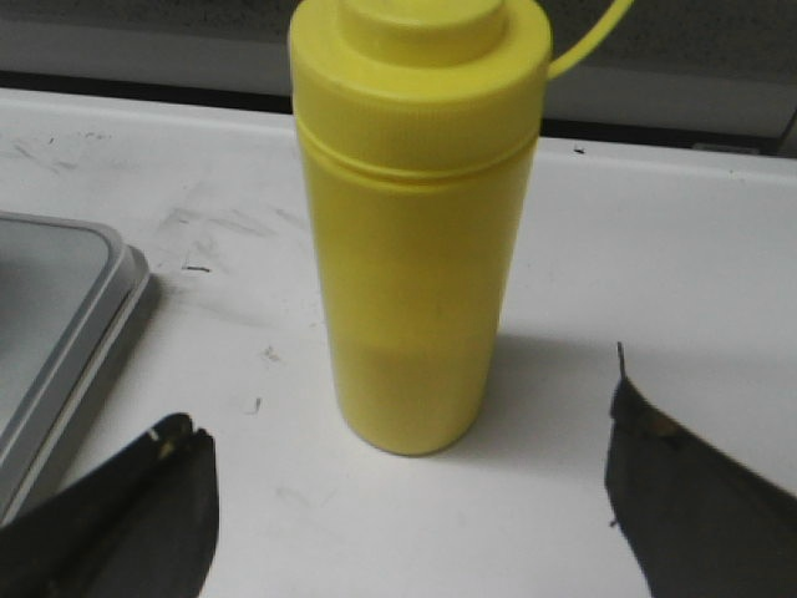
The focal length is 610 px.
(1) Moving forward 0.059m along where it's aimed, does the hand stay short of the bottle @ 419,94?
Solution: no
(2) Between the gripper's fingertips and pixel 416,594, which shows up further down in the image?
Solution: pixel 416,594
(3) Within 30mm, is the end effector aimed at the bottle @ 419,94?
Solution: no
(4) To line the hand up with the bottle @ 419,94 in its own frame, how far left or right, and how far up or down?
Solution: right: 0.002m / up: 0.063m
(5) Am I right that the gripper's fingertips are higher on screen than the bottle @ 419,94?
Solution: no
